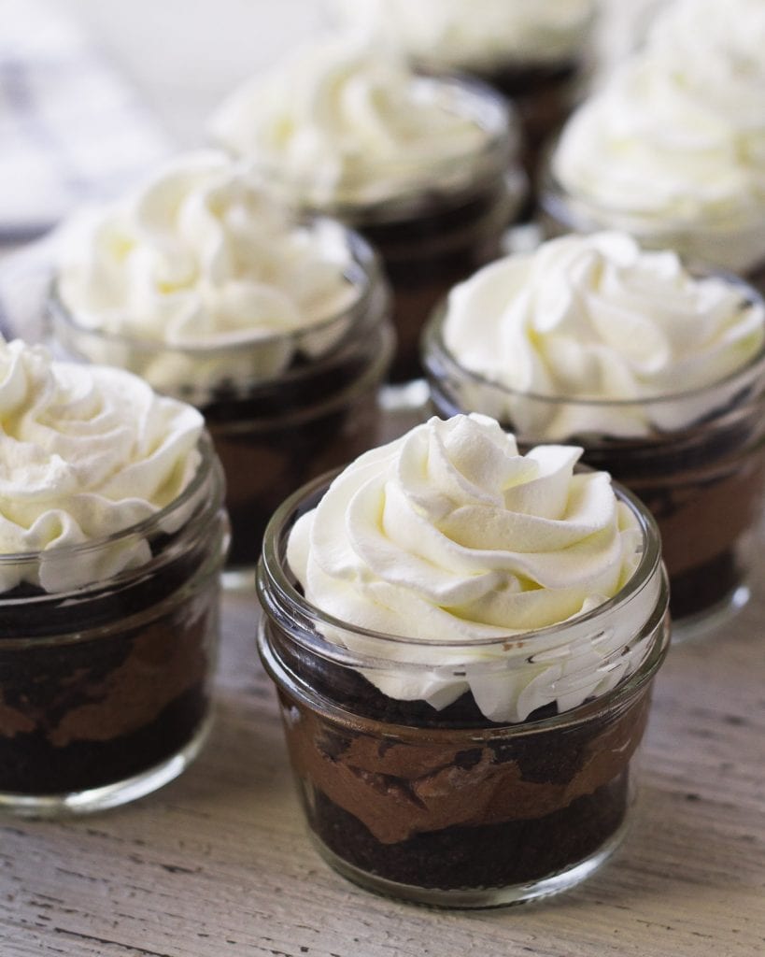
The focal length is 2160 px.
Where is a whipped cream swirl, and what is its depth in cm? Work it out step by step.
Position in the image: (471, 567)
Endpoints: (301, 519), (654, 599)
Apparent size = √((654 - 301)² + (599 - 519)²) = 362 px
Real size ≈ 6.1 cm
Depth = focal length · real size / apparent size = 2160 · 6.1 / 362 = 36.4 cm
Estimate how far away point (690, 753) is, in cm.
41.9
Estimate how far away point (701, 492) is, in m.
0.436
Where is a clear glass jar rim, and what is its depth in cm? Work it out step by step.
Position in the image: (530, 638)
Endpoints: (257, 584), (647, 584)
Apparent size = 647 - 257 = 390 px
Real size ≈ 6.7 cm
Depth = focal length · real size / apparent size = 2160 · 6.7 / 390 = 37.1 cm
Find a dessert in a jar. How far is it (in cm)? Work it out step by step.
Position in the image: (465, 661)
Endpoints: (457, 420), (473, 906)
Apparent size = √((473 - 457)² + (906 - 420)²) = 486 px
Real size ≈ 8.2 cm
Depth = focal length · real size / apparent size = 2160 · 8.2 / 486 = 36.4 cm
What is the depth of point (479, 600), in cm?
35.8
